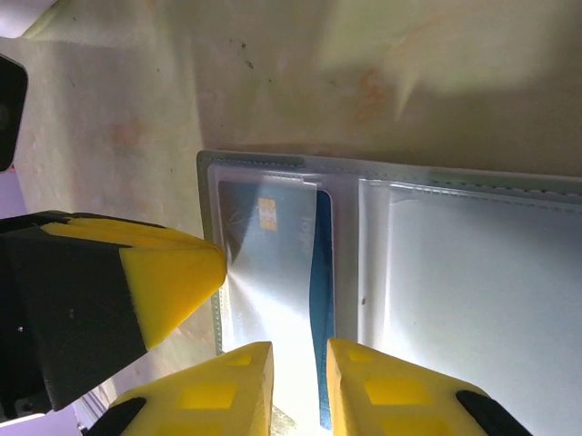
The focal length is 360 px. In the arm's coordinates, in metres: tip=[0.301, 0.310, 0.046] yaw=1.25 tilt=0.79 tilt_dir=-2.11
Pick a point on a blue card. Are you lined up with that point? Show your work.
Blue card: pixel (322, 300)
Going straight down, the gripper lands at: (348, 324)
Offset right in the picture: about -0.010 m
Offset up in the picture: about 0.004 m
Picture right, in the arm's axes = (cos(yaw), sin(yaw)) = (cos(1.25), sin(1.25)) = (0.315, 0.949)
Picture up, in the arm's axes = (-sin(yaw), cos(yaw)) = (-0.949, 0.315)
Move = offset right * picture right + offset up * picture up = -0.010 * (0.315, 0.949) + 0.004 * (-0.949, 0.315) = (-0.007, -0.008) m
Goal = tip + move = (0.301, 0.310) + (-0.007, -0.008) = (0.294, 0.302) m
Distance to move = sqrt((-0.007)^2 + (-0.008)^2) = 0.011 m
Lined up (within 0.02 m)? 0.011 < 0.02, so yes
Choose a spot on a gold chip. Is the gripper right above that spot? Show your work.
Gold chip: pixel (266, 213)
Going straight down, the gripper lands at: (348, 324)
Offset right in the picture: about -0.035 m
Offset up in the picture: about 0.028 m
Picture right, in the arm's axes = (cos(yaw), sin(yaw)) = (cos(1.25), sin(1.25)) = (0.315, 0.949)
Picture up, in the arm's axes = (-sin(yaw), cos(yaw)) = (-0.949, 0.315)
Move = offset right * picture right + offset up * picture up = -0.035 * (0.315, 0.949) + 0.028 * (-0.949, 0.315) = (-0.038, -0.024) m
Goal = tip + move = (0.301, 0.310) + (-0.038, -0.024) = (0.263, 0.286) m
Distance to move = sqrt((-0.038)^2 + (-0.024)^2) = 0.045 m
Lined up (within 0.02 m)? 0.045 >= 0.02, so no
